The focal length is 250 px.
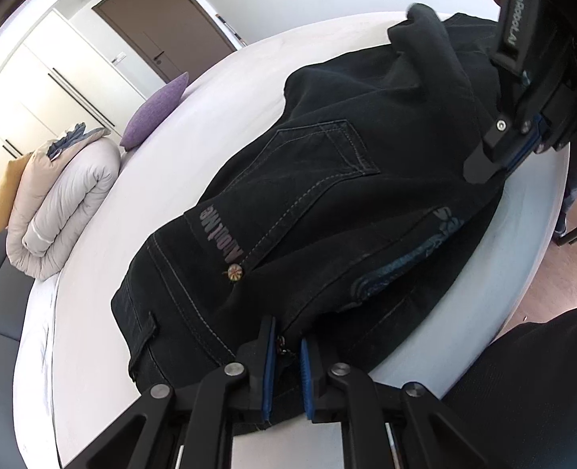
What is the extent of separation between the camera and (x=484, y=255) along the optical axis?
4.00 inches

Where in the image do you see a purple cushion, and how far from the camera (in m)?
(153, 110), 0.866 m

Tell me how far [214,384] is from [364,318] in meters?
0.071

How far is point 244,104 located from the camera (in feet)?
1.554

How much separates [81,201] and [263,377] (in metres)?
1.032

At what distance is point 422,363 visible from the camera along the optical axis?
0.300ft

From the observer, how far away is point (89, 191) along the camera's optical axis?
0.710 m

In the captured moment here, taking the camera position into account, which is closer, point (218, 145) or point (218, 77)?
point (218, 145)

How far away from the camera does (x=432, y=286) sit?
0.102 meters

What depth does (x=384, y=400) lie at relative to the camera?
2.31 inches

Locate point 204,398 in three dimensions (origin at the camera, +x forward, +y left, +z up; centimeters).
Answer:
(5.8, 2.5, -4.8)

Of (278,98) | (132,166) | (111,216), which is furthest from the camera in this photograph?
(132,166)

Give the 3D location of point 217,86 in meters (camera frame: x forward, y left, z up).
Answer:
(0.749, 0.250, 0.541)

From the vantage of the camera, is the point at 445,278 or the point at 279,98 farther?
the point at 279,98

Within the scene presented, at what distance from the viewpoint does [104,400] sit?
0.222m

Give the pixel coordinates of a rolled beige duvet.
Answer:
(62,205)

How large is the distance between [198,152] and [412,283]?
445mm

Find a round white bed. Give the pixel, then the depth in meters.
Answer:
[97,302], 0.368 meters

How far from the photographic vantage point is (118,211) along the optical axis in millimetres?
544

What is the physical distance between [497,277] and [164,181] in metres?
0.526
